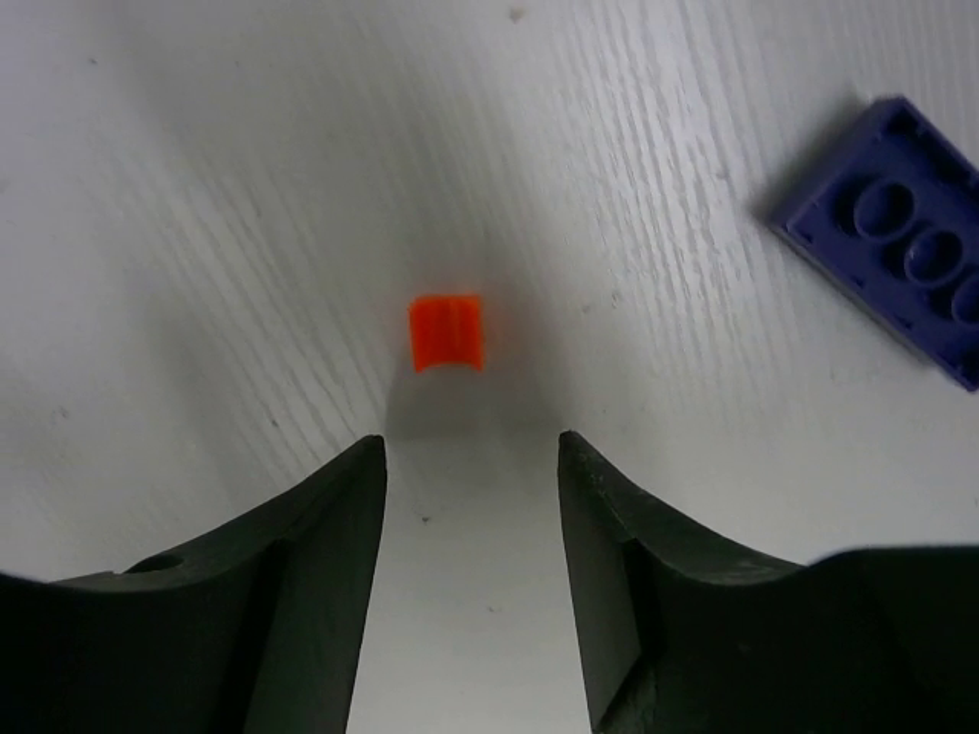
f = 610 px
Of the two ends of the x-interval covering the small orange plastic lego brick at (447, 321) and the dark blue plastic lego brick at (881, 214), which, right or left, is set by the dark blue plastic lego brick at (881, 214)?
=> right
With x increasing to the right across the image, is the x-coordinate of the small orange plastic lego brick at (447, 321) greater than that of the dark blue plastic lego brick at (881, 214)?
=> no
